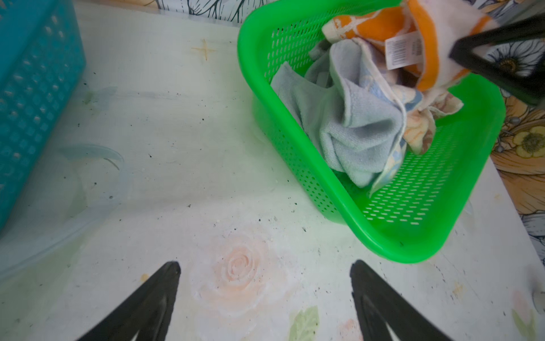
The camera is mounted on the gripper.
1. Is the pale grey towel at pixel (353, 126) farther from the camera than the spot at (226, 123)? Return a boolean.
false
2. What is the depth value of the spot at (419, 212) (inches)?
About 7.9 in.
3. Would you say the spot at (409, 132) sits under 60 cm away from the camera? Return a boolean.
true
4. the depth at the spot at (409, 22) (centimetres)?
Depth: 19.9 cm.
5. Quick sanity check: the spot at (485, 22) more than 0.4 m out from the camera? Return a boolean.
false
